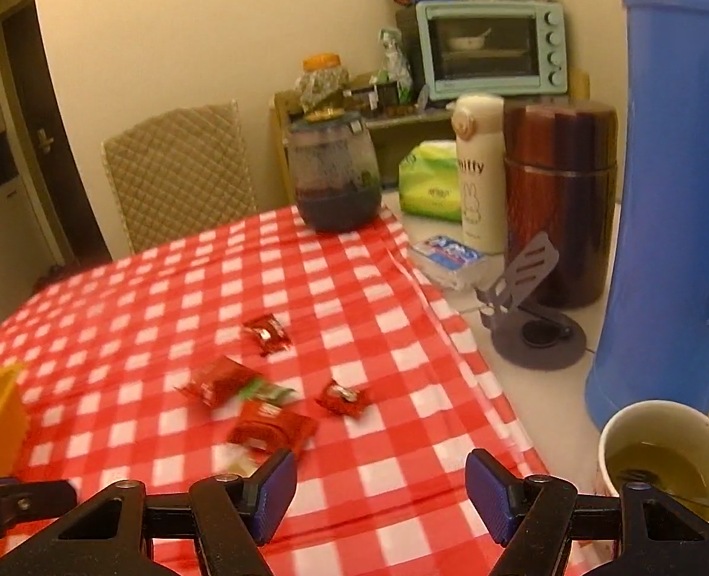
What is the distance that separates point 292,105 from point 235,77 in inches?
9.76

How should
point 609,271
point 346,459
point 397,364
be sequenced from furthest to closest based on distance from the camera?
point 609,271
point 397,364
point 346,459

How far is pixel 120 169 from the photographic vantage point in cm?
118.1

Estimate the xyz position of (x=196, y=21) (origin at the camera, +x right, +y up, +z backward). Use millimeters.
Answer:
(-520, 885, -1218)

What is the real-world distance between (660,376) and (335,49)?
1410mm

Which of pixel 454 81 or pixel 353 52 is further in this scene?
pixel 353 52

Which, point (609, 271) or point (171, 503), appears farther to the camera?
point (609, 271)

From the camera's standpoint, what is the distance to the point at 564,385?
1.083 ft

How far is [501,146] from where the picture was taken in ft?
1.511

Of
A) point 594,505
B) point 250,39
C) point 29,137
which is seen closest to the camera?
point 594,505

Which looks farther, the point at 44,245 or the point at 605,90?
the point at 44,245

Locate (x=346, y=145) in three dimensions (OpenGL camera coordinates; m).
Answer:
(-0.012, 0.193, -0.588)

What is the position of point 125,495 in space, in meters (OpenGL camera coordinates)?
(-0.048, -0.041, -0.077)

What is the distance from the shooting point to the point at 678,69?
154 millimetres

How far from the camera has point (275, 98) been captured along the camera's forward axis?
1287 millimetres

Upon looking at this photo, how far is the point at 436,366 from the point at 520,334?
0.287 feet

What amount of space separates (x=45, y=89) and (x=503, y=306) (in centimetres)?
351.5

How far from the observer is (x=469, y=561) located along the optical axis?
8.68 inches

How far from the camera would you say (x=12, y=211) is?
2.411 m

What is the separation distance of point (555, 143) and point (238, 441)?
359mm

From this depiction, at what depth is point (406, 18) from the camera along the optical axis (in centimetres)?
115.8

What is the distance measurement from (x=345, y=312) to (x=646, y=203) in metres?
0.314

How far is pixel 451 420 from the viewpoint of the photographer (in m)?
0.318
